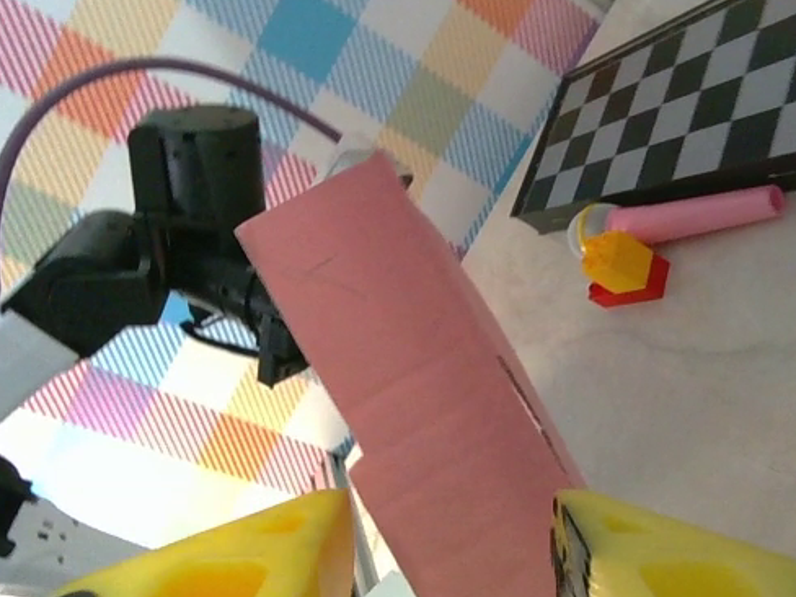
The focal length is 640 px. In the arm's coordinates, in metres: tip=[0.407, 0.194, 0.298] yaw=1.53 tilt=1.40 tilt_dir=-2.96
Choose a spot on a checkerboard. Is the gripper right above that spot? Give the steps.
Checkerboard: at (744, 95)
Where the gripper would land: right of the image
Offset right in the image ≈ 0.038 m, ignoring height (the point only appears left of the landing spot because of the viewpoint)
Offset up in the image ≈ 0.378 m
Image right, in the arm's axes = (cos(yaw), sin(yaw)) = (cos(1.53), sin(1.53)) = (0.041, 0.999)
Image up, in the arm's axes = (-sin(yaw), cos(yaw)) = (-0.999, 0.041)
Move = offset right · image right + offset up · image up = 0.038 · (0.041, 0.999) + 0.378 · (-0.999, 0.041) = (-0.376, 0.053) m
New position = tip + move = (0.407, 0.194) + (-0.376, 0.053) = (0.031, 0.247) m
Length of the move = √((-0.376)² + 0.053²) = 0.380 m
Lined up (within 0.02 m)? 0.380 ≥ 0.02, so no
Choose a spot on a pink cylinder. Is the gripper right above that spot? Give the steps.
Pink cylinder: at (661, 222)
Where the gripper would land: right of the image
Offset right in the image ≈ -0.061 m
Offset up in the image ≈ 0.346 m
Image right, in the arm's axes = (cos(yaw), sin(yaw)) = (cos(1.53), sin(1.53)) = (0.041, 0.999)
Image up, in the arm's axes = (-sin(yaw), cos(yaw)) = (-0.999, 0.041)
Move = offset right · image right + offset up · image up = -0.061 · (0.041, 0.999) + 0.346 · (-0.999, 0.041) = (-0.348, -0.047) m
New position = tip + move = (0.407, 0.194) + (-0.348, -0.047) = (0.059, 0.147) m
Length of the move = √((-0.348)² + (-0.047)²) = 0.351 m
Lined up (within 0.02 m)? 0.351 ≥ 0.02, so no
